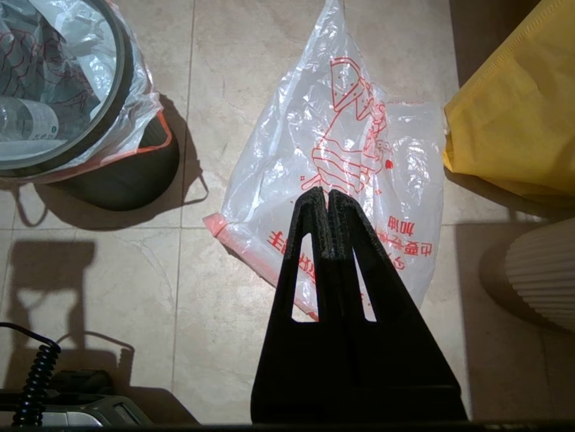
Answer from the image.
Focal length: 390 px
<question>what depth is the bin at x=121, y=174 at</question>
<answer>Roughly 22.1 inches.</answer>
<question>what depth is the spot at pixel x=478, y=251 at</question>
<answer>Roughly 25.9 inches.</answer>
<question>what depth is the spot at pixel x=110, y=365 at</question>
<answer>Roughly 25.0 inches.</answer>
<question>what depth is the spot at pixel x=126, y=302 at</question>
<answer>Roughly 25.9 inches.</answer>
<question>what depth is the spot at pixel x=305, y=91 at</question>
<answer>Roughly 24.4 inches.</answer>
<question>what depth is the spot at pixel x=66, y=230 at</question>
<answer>Roughly 27.1 inches.</answer>
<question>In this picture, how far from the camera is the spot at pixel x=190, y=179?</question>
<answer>Its depth is about 27.5 inches.</answer>
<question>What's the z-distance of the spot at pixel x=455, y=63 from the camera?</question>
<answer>Roughly 28.3 inches from the viewpoint.</answer>
